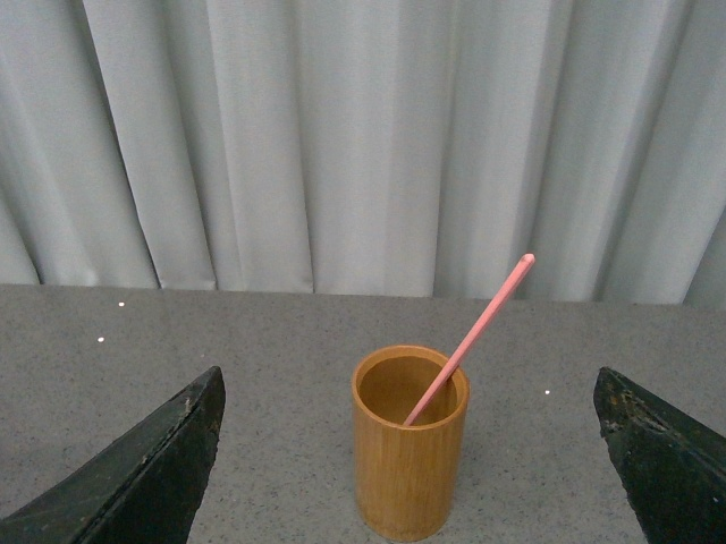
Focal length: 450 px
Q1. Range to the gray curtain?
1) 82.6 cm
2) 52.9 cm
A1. 2) 52.9 cm

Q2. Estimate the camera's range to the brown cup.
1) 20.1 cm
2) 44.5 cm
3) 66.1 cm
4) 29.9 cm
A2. 4) 29.9 cm

